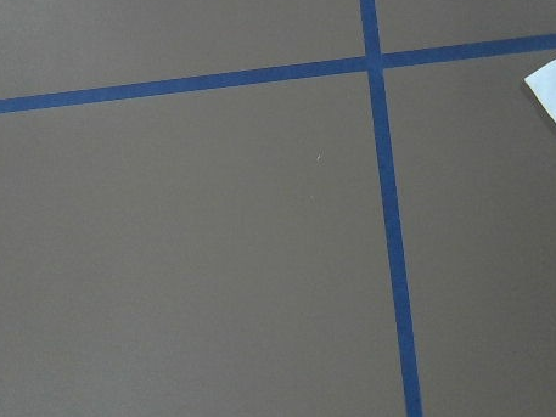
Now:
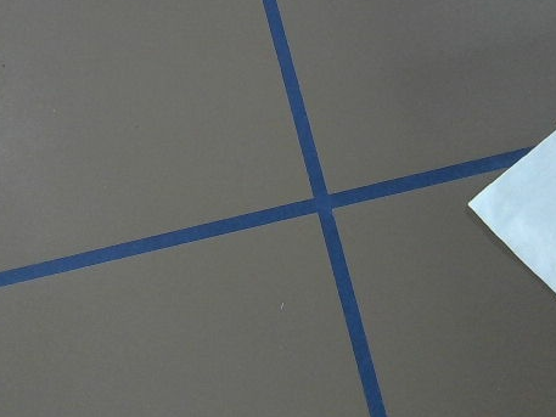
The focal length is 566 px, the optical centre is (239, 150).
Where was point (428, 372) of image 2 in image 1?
[454, 236]
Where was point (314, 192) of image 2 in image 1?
[367, 50]
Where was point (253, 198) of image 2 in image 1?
[304, 49]
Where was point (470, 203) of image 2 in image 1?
[526, 78]
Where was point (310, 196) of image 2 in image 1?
[362, 54]
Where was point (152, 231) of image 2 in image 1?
[198, 71]
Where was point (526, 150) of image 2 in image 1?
out of view
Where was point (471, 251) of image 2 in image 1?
[519, 126]
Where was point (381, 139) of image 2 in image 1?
[446, 2]
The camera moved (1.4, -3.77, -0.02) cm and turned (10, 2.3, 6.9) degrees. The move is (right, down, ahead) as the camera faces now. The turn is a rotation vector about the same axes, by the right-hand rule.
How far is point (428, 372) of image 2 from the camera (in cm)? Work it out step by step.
Same point in image 1: (454, 236)
Lens distortion: small
Corrected for the turn = (454, 236) rotated by (-10, -2.3, -6.9) degrees = (451, 312)
Disparity in y = 312 - 372 = -60 px
Pixels from centre = 312 - 150 = 162 px
Depth = (focal length · move down - pixels from centre · move ahead) / disparity = (566 · (-3.77) - 162 · (-0.02)) / (-60) = (-2133.82 - (-3.24)) / (-60) = -2130.58 / (-60) = 35.5 cm
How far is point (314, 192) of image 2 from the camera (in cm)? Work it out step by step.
Same point in image 1: (367, 50)
Lens distortion: small
Corrected for the turn = (367, 50) rotated by (-10, -2.3, -6.9) degrees = (335, 137)
Disparity in y = 137 - 192 = -55 px
Pixels from centre = 137 - 150 = -13 px
Depth = (focal length · move down - pixels from centre · move ahead) / disparity = (566 · (-3.77) - (-13) · (-0.02)) / (-55) = (-2133.82 - 0.26) / (-55) = -2134.08 / (-55) = 38.8 cm
